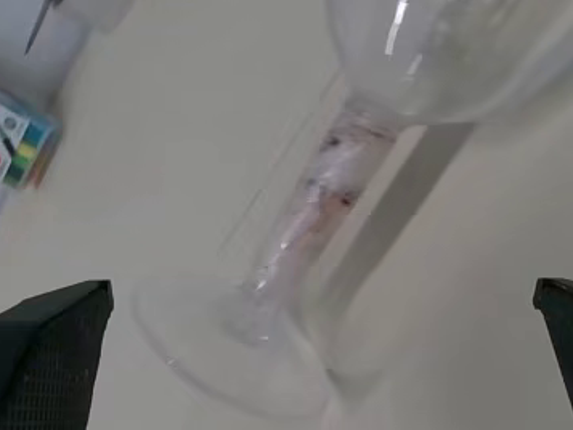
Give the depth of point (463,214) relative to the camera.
18 cm
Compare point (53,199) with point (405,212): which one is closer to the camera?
point (405,212)
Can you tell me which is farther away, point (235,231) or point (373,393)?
point (235,231)
